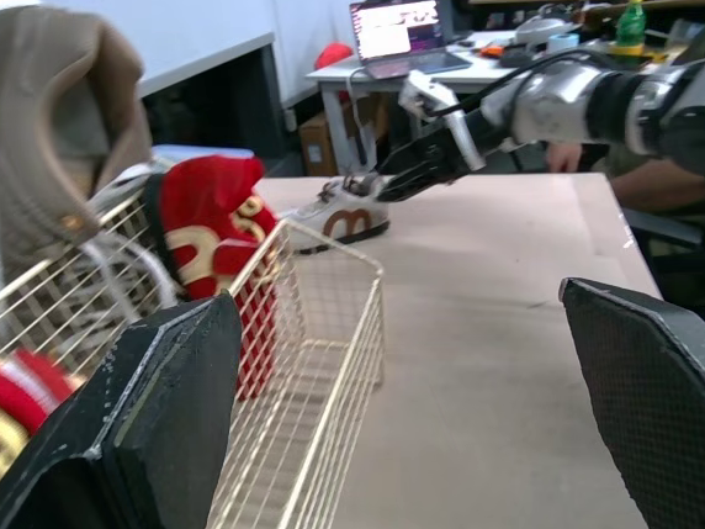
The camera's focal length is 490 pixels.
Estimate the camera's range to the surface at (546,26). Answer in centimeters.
I'd estimate 131.5 centimeters.
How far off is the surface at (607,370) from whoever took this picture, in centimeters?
The depth is 8.5 centimeters.
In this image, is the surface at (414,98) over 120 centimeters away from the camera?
Nope.
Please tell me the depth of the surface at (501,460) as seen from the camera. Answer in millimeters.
Approximately 326 millimeters.
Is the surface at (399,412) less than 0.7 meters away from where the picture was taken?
Yep.
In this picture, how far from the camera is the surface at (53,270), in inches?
The depth is 10.0 inches.
